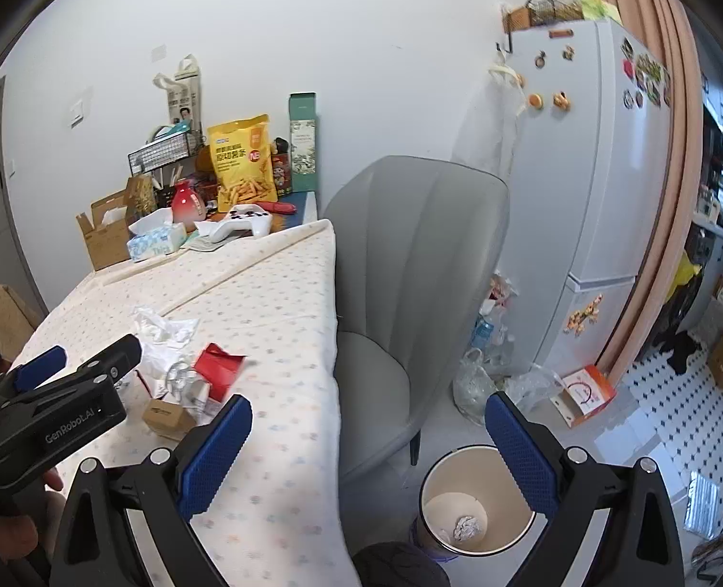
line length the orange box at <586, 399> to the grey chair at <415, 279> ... 965 mm
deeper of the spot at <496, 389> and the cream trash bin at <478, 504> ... the spot at <496, 389>
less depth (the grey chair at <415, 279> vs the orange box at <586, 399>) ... the grey chair
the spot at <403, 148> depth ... 1014 mm
